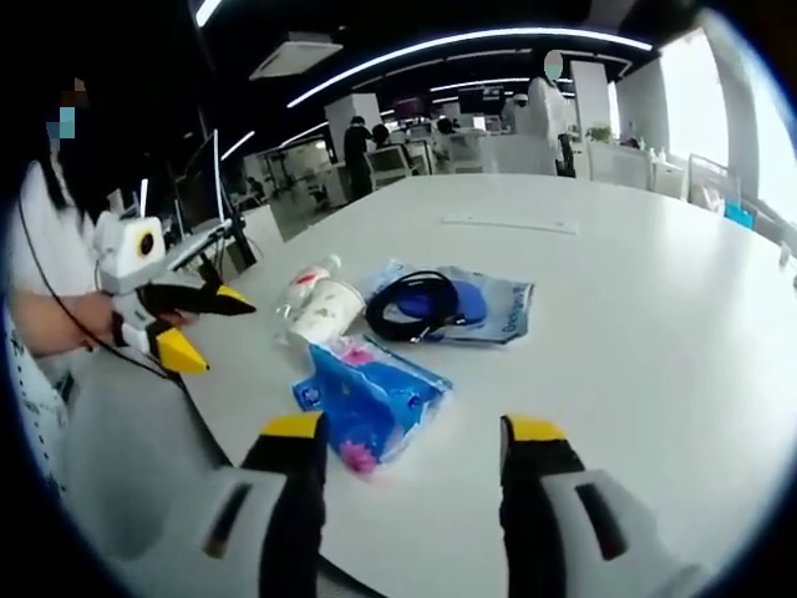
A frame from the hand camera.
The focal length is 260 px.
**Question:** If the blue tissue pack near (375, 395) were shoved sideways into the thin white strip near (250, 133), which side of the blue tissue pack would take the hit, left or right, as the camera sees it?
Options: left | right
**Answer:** left

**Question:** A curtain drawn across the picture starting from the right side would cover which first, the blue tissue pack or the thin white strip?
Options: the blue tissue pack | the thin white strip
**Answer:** the blue tissue pack

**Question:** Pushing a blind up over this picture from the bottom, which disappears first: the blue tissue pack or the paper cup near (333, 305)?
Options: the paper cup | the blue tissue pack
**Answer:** the blue tissue pack

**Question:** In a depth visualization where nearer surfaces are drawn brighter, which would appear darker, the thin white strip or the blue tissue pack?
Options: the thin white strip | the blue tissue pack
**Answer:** the thin white strip

